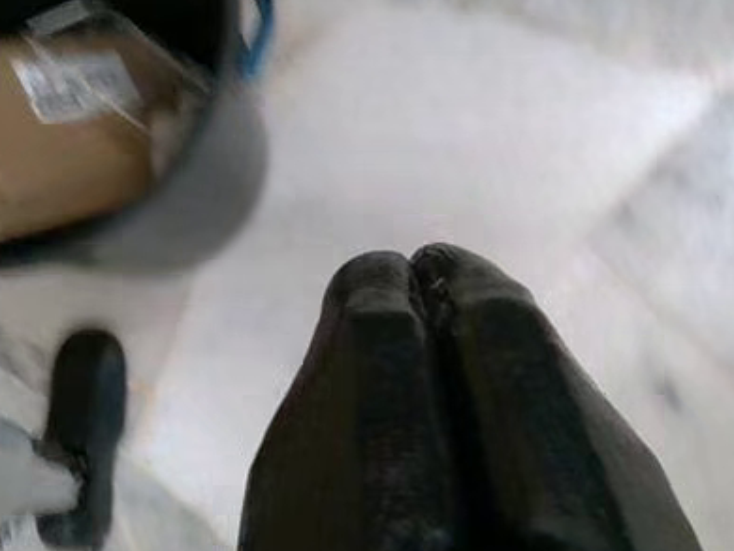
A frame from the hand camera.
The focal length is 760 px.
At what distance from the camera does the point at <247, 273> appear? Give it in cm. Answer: 69.8
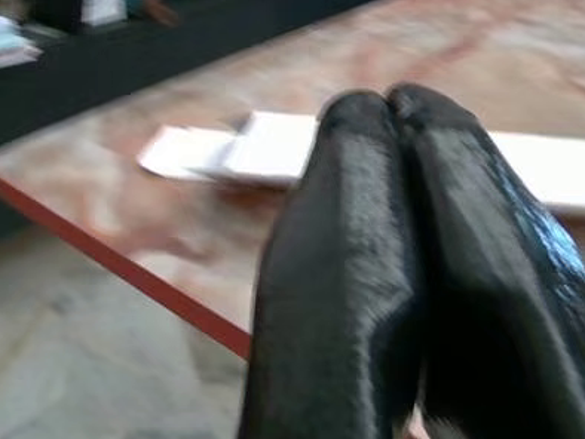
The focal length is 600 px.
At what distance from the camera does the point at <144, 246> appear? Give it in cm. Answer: 29.0
